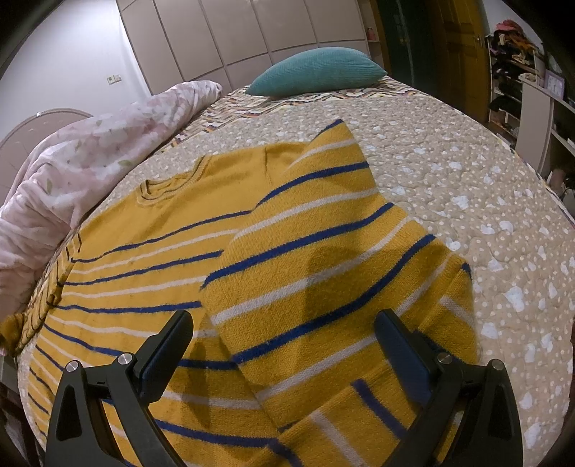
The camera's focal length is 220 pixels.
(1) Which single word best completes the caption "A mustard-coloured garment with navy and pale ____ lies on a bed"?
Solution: Stripes
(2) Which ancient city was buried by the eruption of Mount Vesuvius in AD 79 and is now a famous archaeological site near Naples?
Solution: The city was Pompeii.
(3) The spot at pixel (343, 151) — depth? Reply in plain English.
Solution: The depth is 155 millimeters.
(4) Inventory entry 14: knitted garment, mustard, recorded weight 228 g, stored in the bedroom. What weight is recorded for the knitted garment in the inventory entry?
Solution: 228 g
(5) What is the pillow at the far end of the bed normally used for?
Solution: Supporting the head during sleep
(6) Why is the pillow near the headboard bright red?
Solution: The pillow near the headboard is not red; it is teal.
